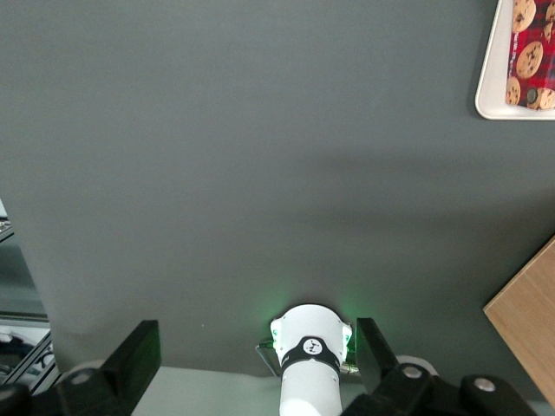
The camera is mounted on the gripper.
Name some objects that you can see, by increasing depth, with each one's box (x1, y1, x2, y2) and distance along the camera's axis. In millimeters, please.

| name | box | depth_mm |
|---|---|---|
| red cookie package | [506, 0, 555, 110] | 497 |
| white tray | [475, 0, 555, 120] | 539 |

